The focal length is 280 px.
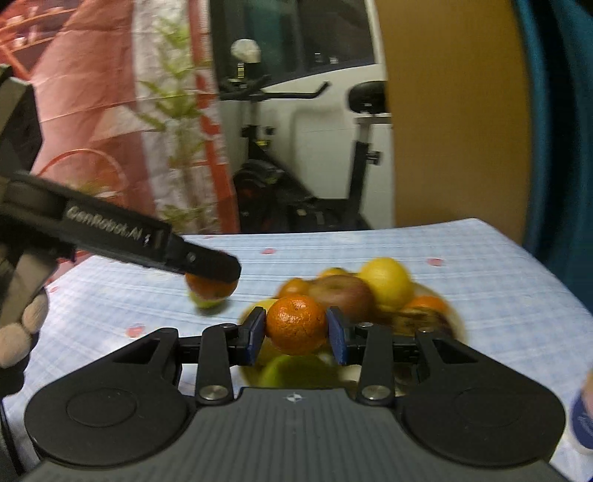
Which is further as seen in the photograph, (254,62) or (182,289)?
(254,62)

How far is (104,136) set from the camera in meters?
0.763

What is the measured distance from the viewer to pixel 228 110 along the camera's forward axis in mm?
1330

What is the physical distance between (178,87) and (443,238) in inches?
43.62

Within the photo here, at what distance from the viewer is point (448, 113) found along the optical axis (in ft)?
1.470

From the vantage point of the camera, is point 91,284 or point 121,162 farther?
point 121,162

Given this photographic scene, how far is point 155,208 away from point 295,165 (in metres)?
0.727

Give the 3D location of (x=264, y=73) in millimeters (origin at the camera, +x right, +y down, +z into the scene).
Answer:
(-191, -1076, 1461)

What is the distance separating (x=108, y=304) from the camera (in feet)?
1.084

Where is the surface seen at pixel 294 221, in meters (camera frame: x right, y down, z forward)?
(-0.004, -0.108, 1.097)

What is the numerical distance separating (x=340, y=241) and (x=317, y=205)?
1.866 ft

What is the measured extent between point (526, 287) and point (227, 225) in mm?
1213

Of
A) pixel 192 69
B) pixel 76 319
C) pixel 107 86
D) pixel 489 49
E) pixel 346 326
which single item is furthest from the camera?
pixel 192 69

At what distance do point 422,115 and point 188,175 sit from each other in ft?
3.050

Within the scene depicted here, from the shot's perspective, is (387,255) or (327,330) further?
(387,255)

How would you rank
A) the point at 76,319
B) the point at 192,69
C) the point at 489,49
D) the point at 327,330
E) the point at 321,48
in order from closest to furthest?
the point at 327,330 → the point at 76,319 → the point at 489,49 → the point at 192,69 → the point at 321,48

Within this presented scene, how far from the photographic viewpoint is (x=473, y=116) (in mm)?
422

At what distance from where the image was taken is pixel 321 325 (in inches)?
4.79

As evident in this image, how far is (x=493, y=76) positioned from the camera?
0.366 meters

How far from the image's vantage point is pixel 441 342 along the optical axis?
0.076m

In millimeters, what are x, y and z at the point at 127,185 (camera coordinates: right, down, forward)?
(-625, -234, 879)

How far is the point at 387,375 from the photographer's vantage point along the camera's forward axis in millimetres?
62

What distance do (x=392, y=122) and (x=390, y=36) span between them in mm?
209
